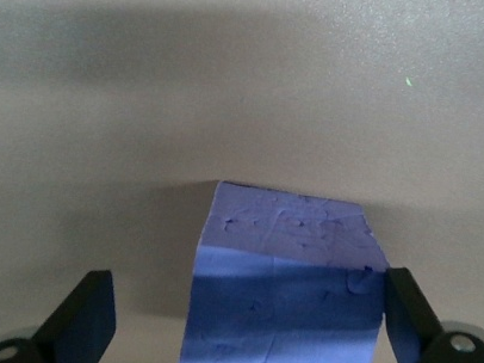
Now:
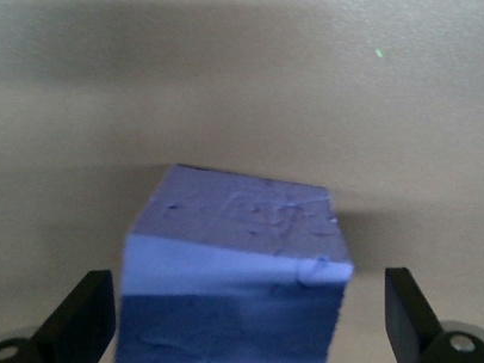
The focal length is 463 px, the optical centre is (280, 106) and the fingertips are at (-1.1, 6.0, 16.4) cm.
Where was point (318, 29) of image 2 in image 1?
[329, 38]
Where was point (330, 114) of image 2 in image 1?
[342, 121]
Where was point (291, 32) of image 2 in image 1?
[301, 41]
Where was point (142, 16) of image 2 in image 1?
[155, 23]
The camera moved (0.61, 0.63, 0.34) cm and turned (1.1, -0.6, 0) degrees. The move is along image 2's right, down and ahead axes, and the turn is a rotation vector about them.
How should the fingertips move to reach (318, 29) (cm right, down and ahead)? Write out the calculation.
In image 1: (329, 38)
Lens distortion: small
Without the rotation = (329, 38) rotated by (-1.1, 0.6, 0) degrees = (334, 47)
Shift in y = 47 - 29 = 18 px
Pixels from centre = 47 - 106 = -59 px
Depth = (focal length * move down - pixels from centre * move ahead) / shift = (463 * 0.63 - (-59) * 0.34) / 18 = (291.69 - (-20.06)) / 18 = 311.75 / 18 = 17.3 cm
Right of the camera = (x - centre x) * depth / focal length = (318 - 280) * 17.3 / 463 = 1.4 cm
Down from the camera = (y - centre y) * depth / focal length = (29 - 106) * 17.3 / 463 = -2.9 cm
Offset = (right, down, depth) - fingertips = (1.4, -2.9, 17.3) - (-1.1, 6.0, 16.4) = (2.5, -8.9, 0.9) cm
Would closing now pinch that exact spot? no
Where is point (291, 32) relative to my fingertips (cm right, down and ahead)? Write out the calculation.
In image 1: (301, 41)
Lens distortion: small
Without the rotation = (301, 41) rotated by (-1.1, 0.6, 0) degrees = (306, 50)
Shift in y = 50 - 32 = 18 px
Pixels from centre = 50 - 106 = -56 px
Depth = (focal length * move down - pixels from centre * move ahead) / shift = (463 * 0.63 - (-56) * 0.34) / 18 = (291.69 - (-19.04)) / 18 = 310.73 / 18 = 17.3 cm
Right of the camera = (x - centre x) * depth / focal length = (291 - 280) * 17.3 / 463 = 0.4 cm
Down from the camera = (y - centre y) * depth / focal length = (32 - 106) * 17.3 / 463 = -2.8 cm
Offset = (right, down, depth) - fingertips = (0.4, -2.8, 17.3) - (-1.1, 6.0, 16.4) = (1.5, -8.8, 0.9) cm
Would closing now pinch that exact spot? no
